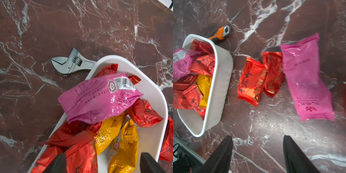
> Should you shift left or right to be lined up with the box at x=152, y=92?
right
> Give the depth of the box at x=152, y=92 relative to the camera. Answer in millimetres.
238 mm
